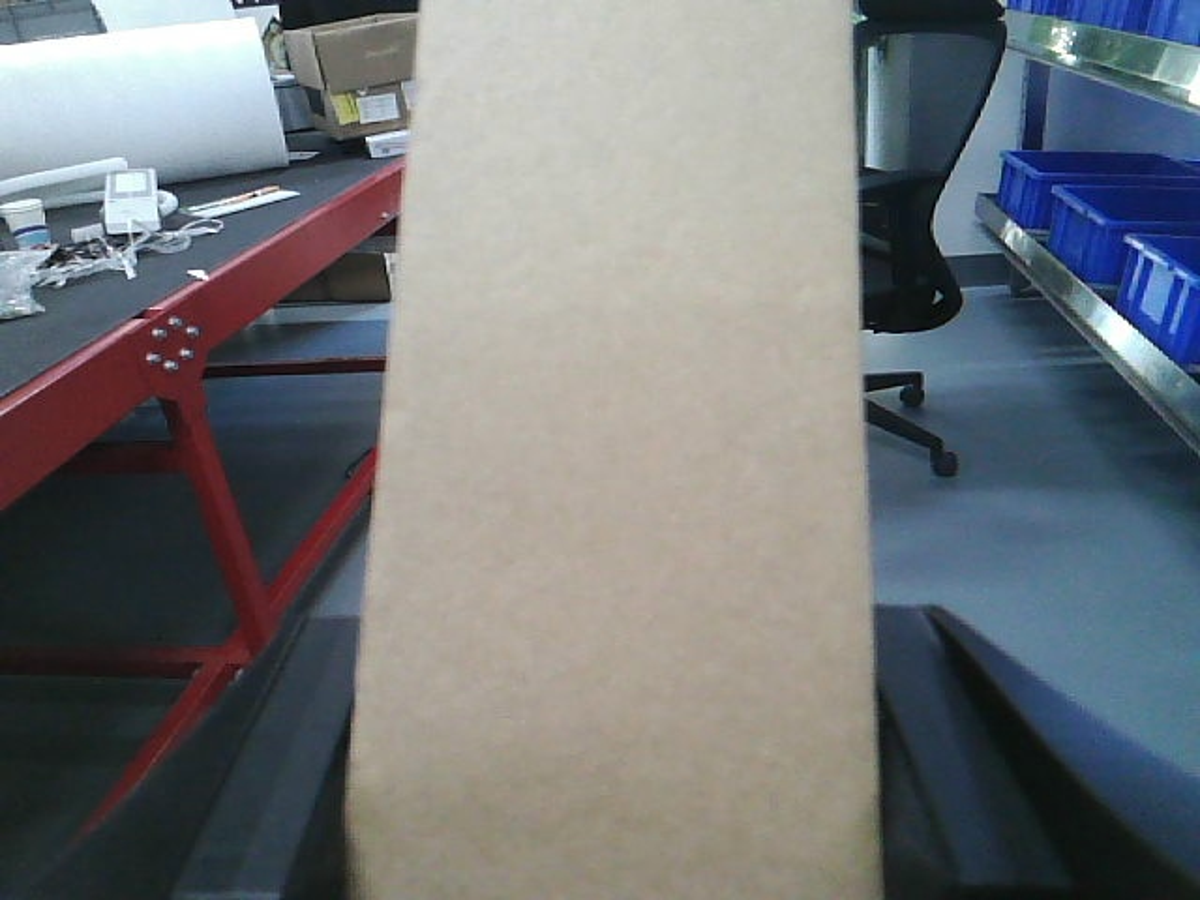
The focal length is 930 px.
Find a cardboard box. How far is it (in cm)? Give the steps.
Location: (619, 469)
Edges: (381, 450), (865, 450)
Apparent span = 865 − 381 = 484 px
True span ≈ 4.5 cm
Depth = focal length × true span / apparent span = 930 × 4.5 / 484 = 8.6 cm
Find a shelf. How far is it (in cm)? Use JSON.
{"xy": [1107, 319], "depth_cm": 197.1}
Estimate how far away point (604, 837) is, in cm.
7.9
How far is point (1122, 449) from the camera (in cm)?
214.0
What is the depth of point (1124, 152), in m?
2.789
